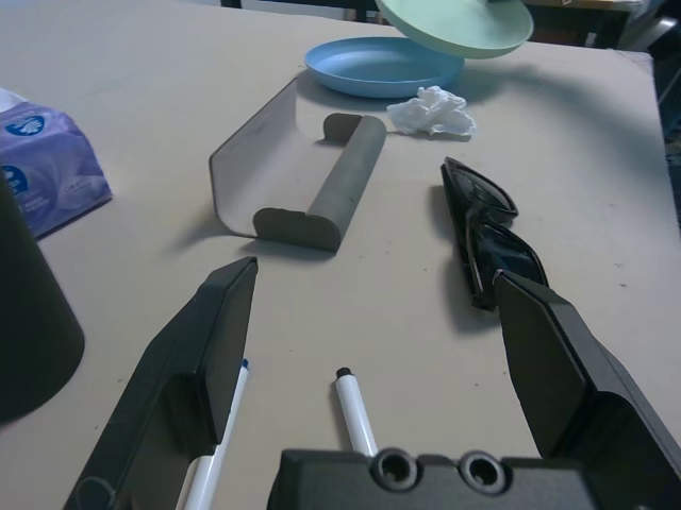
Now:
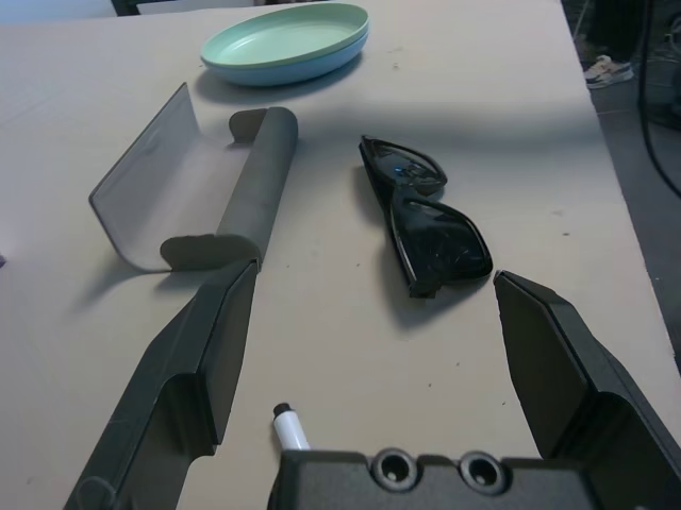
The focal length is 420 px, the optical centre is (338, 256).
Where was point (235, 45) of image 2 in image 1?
[336, 57]
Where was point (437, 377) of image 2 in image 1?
[485, 380]
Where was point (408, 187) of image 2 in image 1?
[483, 211]
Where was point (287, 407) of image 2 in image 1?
[349, 372]
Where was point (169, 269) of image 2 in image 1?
[255, 235]
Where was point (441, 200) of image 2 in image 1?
[510, 229]
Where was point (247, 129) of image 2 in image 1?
[341, 130]
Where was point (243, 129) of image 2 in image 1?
[337, 129]
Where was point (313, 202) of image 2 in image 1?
[390, 207]
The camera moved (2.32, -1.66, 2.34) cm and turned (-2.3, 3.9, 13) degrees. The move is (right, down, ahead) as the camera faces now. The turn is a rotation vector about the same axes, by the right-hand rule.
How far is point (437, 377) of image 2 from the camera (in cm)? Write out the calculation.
Match in image 1: (485, 380)
Lens distortion: small
Without the rotation = (485, 380) rotated by (2.3, -3.9, -13) degrees = (474, 328)
Shift in y = 328 - 377 = -49 px
Pixels from centre = 328 - 256 = 72 px
Depth = (focal length * move down - pixels from centre * move ahead) / shift = (420 * (-1.66) - 72 * 2.34) / (-49) = (-697.2 - 168.48) / (-49) = -865.68 / (-49) = 17.7 cm
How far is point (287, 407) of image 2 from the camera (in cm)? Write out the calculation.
Match in image 1: (349, 372)
Lens distortion: small
Without the rotation = (349, 372) rotated by (2.3, -3.9, -13) degrees = (344, 352)
Shift in x = 344 - 287 = 57 px
Pixels from centre = 344 - 338 = 6 px
Depth = (focal length * move right - pixels from centre * move ahead) / shift = (420 * 2.32 - 6 * 2.34) / 57 = (974.4 - 14.04) / 57 = 960.36 / 57 = 16.8 cm
